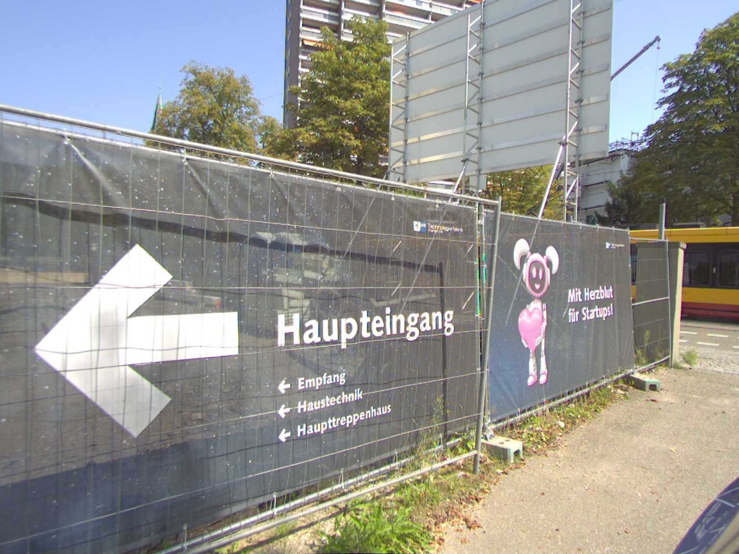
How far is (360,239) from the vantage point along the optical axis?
2971 mm

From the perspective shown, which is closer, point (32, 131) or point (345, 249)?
point (32, 131)

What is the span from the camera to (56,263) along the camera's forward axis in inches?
71.7

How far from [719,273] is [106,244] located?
19.8m

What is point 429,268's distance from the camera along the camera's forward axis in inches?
131

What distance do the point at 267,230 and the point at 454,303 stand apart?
1.72 meters

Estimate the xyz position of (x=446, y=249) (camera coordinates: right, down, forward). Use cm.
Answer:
(58, -20, 346)

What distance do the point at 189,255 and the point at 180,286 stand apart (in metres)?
0.19

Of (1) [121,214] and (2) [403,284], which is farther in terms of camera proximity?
(2) [403,284]

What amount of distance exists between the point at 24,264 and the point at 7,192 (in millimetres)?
269

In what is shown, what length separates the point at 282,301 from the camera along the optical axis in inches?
99.9

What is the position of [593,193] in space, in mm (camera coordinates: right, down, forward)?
(20200, -7257, 41753)

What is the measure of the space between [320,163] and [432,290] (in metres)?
1.39

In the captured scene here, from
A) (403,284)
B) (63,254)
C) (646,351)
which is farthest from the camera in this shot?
(646,351)

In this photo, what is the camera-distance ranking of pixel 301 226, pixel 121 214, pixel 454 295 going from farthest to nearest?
pixel 454 295
pixel 301 226
pixel 121 214

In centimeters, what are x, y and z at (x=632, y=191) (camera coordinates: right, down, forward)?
(1607, -503, 2823)

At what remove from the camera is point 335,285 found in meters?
2.58

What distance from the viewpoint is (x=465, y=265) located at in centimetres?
366

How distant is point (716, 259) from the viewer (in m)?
16.5

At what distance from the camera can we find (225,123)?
2204 mm

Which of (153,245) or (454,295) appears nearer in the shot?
(153,245)

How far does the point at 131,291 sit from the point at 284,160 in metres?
0.91

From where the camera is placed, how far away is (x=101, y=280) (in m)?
1.94
